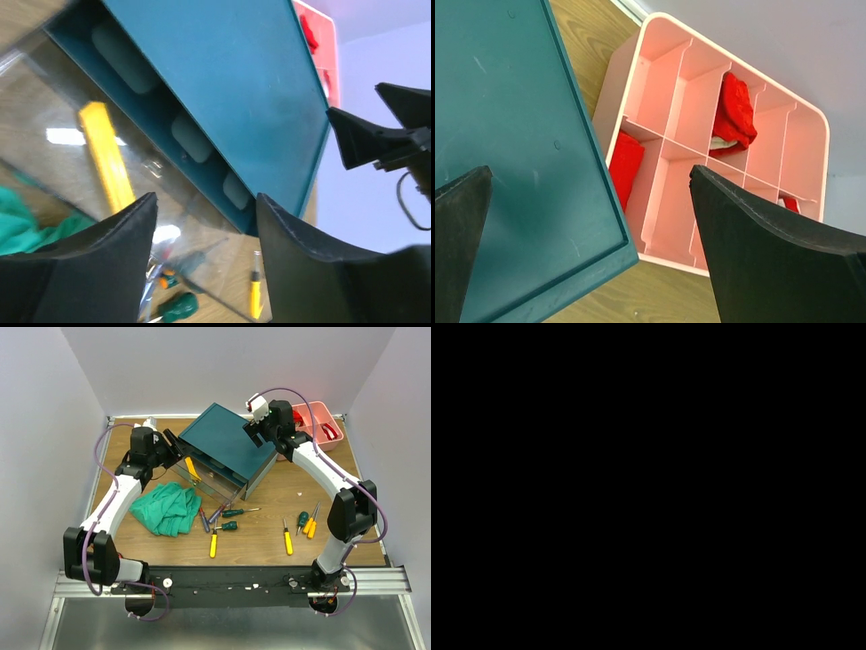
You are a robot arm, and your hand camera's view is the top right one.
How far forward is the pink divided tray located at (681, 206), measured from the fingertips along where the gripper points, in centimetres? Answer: 9.9 cm
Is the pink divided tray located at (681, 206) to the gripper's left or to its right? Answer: right
